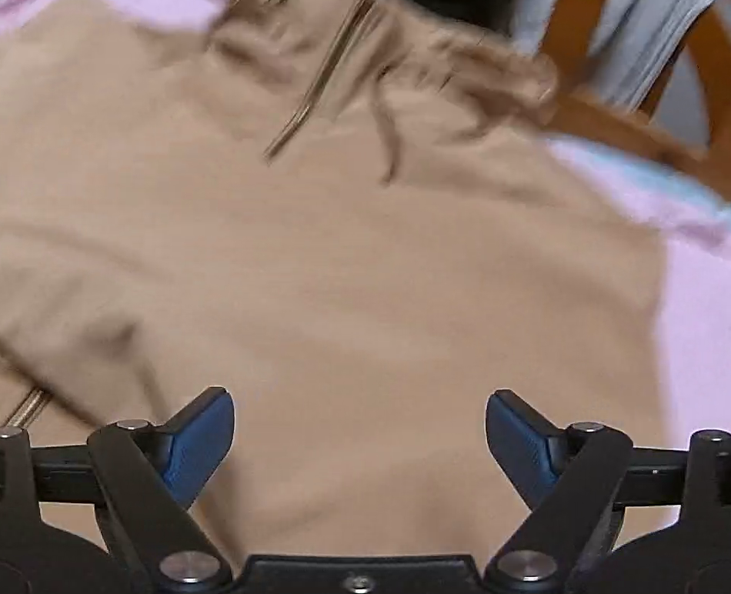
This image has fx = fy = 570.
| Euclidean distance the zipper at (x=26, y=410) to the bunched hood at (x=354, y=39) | 30.8 centimetres. |
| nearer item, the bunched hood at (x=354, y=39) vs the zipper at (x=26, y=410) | The zipper. |
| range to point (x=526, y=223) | 32.4 centimetres. |
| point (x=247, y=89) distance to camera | 36.1 centimetres. |
